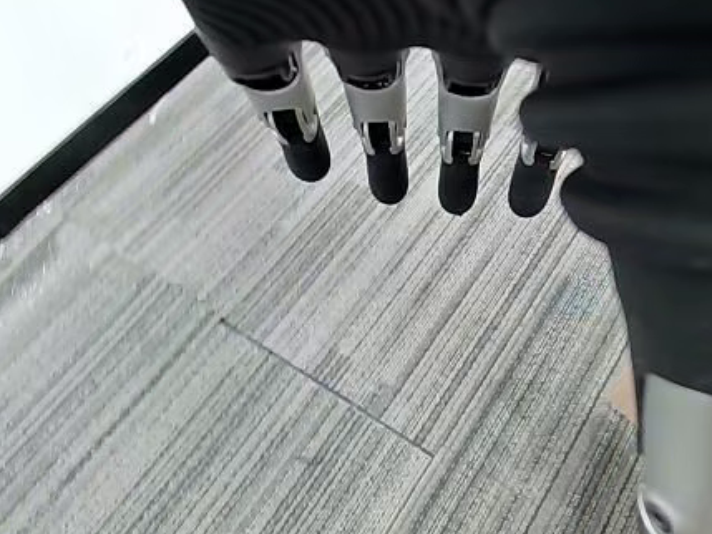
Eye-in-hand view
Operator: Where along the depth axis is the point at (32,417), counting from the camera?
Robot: 22.1 in
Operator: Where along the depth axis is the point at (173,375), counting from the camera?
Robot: 22.1 in
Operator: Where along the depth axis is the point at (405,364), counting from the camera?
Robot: 20.9 in
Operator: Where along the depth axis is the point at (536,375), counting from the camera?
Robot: 19.9 in
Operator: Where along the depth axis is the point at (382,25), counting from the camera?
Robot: 3.1 in
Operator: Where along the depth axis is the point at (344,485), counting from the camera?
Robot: 18.8 in
